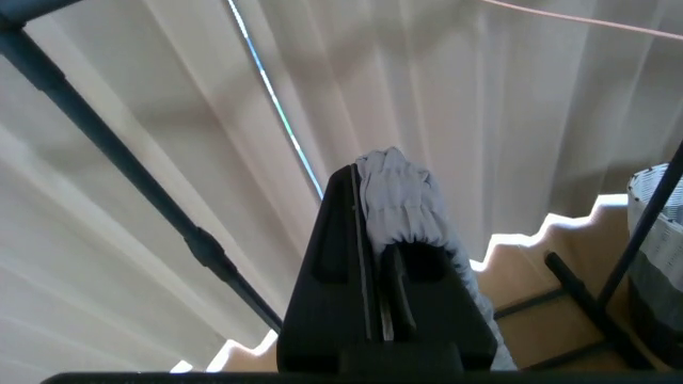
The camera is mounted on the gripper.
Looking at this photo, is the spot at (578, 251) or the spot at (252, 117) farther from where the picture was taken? spot at (578, 251)
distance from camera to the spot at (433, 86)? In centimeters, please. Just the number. 68.9
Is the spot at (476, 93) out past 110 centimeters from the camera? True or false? False.
